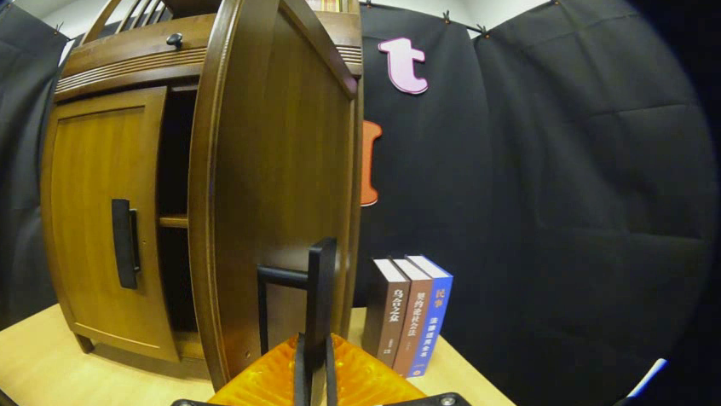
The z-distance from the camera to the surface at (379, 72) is 93.3 cm.
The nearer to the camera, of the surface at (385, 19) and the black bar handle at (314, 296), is the black bar handle at (314, 296).
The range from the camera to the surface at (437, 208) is 98.7 cm.
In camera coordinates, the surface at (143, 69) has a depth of 27.3 cm.
